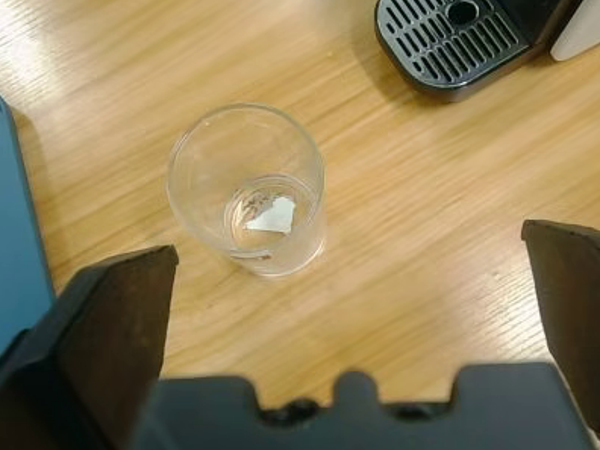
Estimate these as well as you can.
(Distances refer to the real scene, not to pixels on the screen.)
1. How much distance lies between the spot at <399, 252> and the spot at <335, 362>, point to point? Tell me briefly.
Close to 7.9 centimeters.
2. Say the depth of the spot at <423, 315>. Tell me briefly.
That's 26.6 centimeters.
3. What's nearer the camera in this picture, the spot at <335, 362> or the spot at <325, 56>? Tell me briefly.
The spot at <335, 362> sits closer.
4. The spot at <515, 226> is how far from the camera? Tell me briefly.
Maybe 27.5 centimeters.
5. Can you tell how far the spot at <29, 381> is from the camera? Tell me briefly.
The camera is 7.4 centimeters from the spot at <29, 381>.
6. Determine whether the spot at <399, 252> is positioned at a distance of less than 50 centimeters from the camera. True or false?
True.
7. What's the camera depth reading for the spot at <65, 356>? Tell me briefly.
7.8 centimeters from the camera.
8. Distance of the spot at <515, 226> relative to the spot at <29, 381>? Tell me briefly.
27.1 centimeters or so.
